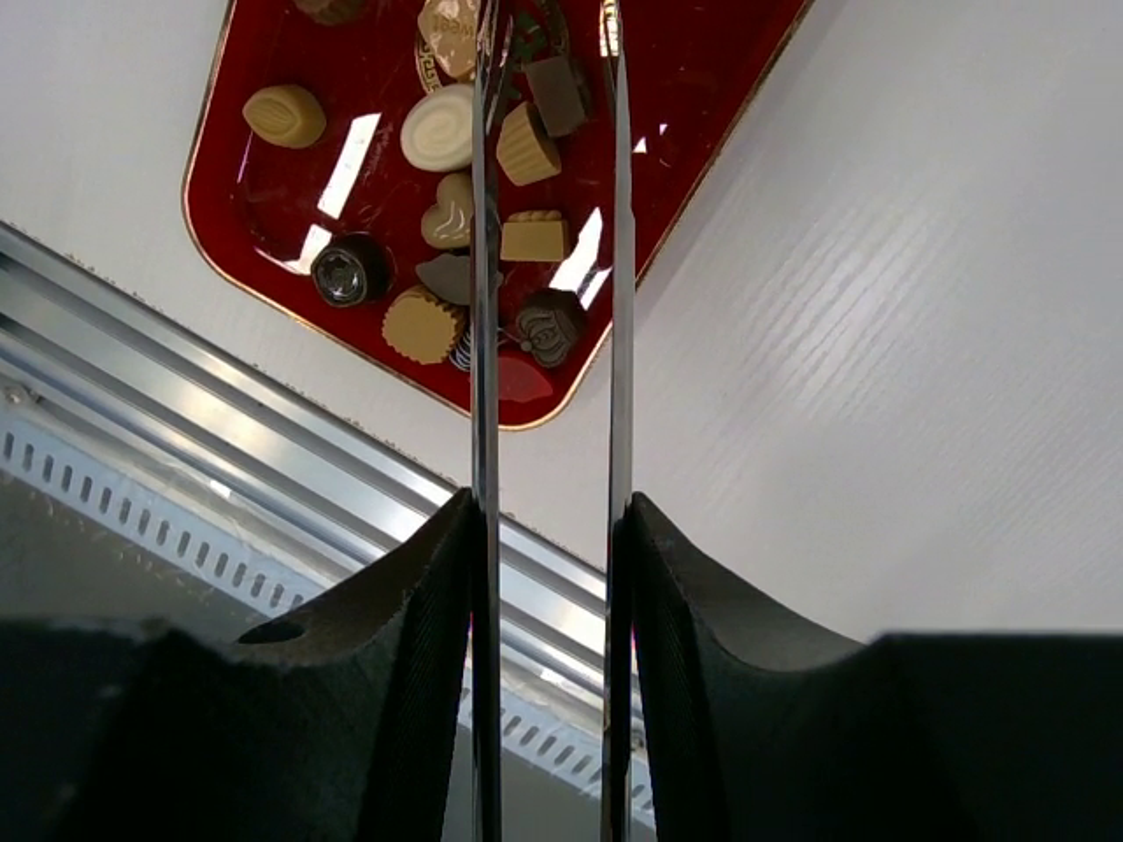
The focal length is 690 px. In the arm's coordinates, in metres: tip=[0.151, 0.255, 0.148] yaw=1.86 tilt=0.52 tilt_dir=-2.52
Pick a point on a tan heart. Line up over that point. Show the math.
Tan heart: at (446, 223)
Going straight down, the gripper lands at: (619, 339)
Offset right in the image ≈ -0.064 m
Offset up in the image ≈ 0.044 m
Image right, in the arm's axes = (cos(yaw), sin(yaw)) = (cos(1.86), sin(1.86)) = (-0.285, 0.958)
Image up, in the arm's axes = (-sin(yaw), cos(yaw)) = (-0.958, -0.285)
Move = offset right × image right + offset up × image up = -0.064 × (-0.285, 0.958) + 0.044 × (-0.958, -0.285) = (-0.024, -0.074) m
New position = tip + move = (0.151, 0.255) + (-0.024, -0.074) = (0.127, 0.181) m
Length of the move = √((-0.024)² + (-0.074)²) = 0.078 m
Lined up to begin with (within 0.02 m)? 0.078 ≥ 0.02, so no
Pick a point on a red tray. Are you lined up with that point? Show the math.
Red tray: at (699, 57)
Going straight down, the gripper lands at: (619, 339)
Offset right in the image ≈ 0.023 m
Offset up in the image ≈ 0.099 m
Image right, in the arm's axes = (cos(yaw), sin(yaw)) = (cos(1.86), sin(1.86)) = (-0.285, 0.958)
Image up, in the arm's axes = (-sin(yaw), cos(yaw)) = (-0.958, -0.285)
Move = offset right × image right + offset up × image up = 0.023 × (-0.285, 0.958) + 0.099 × (-0.958, -0.285) = (-0.101, -0.006) m
New position = tip + move = (0.151, 0.255) + (-0.101, -0.006) = (0.050, 0.249) m
Length of the move = √((-0.101)² + (-0.006)²) = 0.101 m
Lined up (within 0.02 m)? 0.101 ≥ 0.02, so no
